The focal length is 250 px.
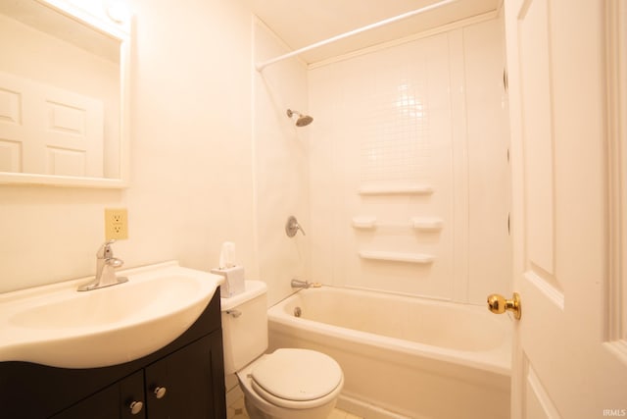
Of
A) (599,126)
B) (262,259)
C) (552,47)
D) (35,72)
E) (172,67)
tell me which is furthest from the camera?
(262,259)

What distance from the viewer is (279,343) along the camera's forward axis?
1586mm

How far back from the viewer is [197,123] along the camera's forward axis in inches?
51.3

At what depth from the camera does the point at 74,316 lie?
750 mm

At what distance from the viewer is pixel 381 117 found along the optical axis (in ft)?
6.58

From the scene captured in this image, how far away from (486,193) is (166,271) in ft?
6.46

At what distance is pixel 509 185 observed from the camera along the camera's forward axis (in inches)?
62.6

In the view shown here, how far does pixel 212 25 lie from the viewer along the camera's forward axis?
1405mm

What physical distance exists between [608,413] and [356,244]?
1.83m

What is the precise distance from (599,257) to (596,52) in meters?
0.27

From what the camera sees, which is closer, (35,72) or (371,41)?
(35,72)

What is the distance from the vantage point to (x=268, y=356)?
4.05 feet

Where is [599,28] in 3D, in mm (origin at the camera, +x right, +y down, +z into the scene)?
(359, -227, 311)

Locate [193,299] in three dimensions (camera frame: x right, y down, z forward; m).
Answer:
(-0.34, 0.26, 0.70)

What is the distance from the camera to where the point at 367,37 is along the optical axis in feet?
6.30

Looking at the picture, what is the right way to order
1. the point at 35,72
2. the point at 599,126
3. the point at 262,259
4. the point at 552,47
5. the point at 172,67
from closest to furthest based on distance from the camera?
the point at 599,126 < the point at 552,47 < the point at 35,72 < the point at 172,67 < the point at 262,259

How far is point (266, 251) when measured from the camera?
1.77 m

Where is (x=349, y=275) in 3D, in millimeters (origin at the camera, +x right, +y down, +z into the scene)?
(313, 574, 2158)

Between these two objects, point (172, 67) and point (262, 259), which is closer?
point (172, 67)

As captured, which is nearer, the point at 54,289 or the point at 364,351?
the point at 54,289

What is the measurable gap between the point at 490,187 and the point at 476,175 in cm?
12

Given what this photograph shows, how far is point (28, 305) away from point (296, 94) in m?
2.03

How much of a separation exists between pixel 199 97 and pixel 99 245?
852 millimetres
